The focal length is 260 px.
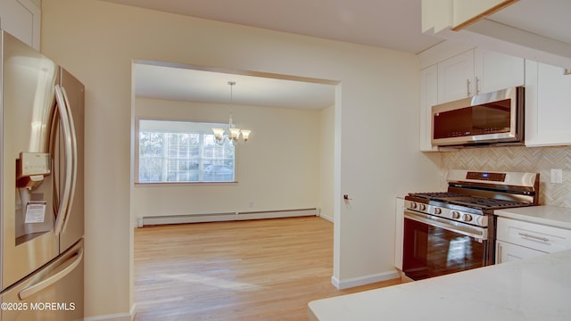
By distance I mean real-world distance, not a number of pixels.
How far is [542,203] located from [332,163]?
3.62m

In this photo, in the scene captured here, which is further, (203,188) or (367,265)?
(203,188)

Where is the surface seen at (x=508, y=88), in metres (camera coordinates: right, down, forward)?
(1.76, -0.57, 2.06)

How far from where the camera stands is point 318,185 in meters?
6.24

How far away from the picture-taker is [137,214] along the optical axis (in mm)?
5031

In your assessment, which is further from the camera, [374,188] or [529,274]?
[374,188]

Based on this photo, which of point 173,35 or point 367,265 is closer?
point 173,35

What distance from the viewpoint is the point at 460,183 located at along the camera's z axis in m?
2.77

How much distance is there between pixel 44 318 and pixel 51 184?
2.40 feet

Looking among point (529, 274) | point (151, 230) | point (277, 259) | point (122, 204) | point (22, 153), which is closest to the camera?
point (529, 274)

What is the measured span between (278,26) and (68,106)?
170 cm

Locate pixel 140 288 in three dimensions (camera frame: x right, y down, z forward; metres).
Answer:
(-1.45, 1.28, 2.62)

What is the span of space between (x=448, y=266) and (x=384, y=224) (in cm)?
71

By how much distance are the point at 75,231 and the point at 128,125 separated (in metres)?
0.83

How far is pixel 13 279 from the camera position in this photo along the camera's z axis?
124 cm

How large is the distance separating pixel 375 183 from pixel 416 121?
0.86 meters

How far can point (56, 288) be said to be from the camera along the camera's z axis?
1.55m

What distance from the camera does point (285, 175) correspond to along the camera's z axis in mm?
6016

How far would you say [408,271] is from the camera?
2645mm

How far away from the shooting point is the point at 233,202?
5617 mm

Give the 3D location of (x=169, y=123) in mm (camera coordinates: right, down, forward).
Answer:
(-2376, -756, 5352)

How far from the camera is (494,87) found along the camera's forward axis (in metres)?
2.23

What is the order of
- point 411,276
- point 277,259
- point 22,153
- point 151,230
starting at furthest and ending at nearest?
point 151,230, point 277,259, point 411,276, point 22,153
